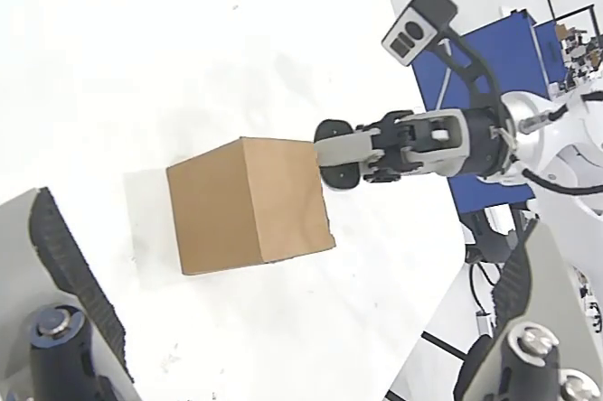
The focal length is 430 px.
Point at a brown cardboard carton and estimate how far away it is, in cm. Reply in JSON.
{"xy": [247, 202], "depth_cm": 26.9}
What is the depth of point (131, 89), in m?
0.309
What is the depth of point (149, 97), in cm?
32.0
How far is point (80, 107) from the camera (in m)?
0.275
